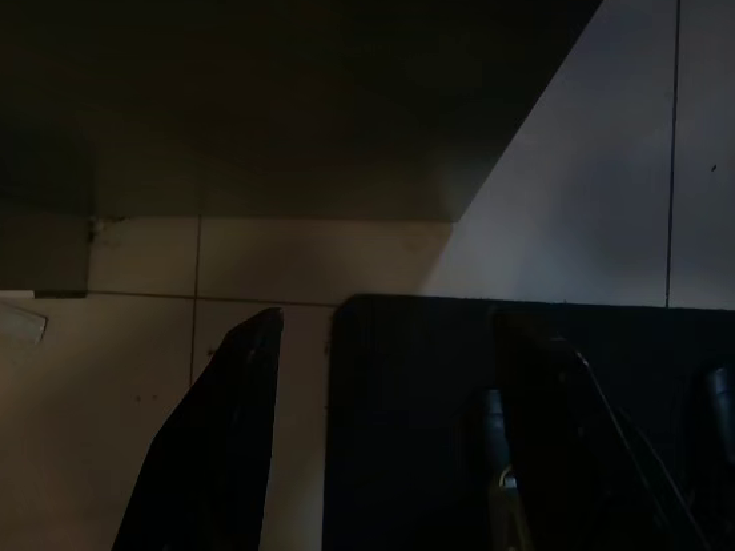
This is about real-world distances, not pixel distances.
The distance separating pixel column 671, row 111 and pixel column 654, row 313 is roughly 0.243 m.
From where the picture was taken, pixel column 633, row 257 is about 0.633 m away.
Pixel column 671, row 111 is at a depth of 0.637 m.
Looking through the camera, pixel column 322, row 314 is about 0.661 m away.
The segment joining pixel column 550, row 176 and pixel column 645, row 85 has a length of 0.157 m.
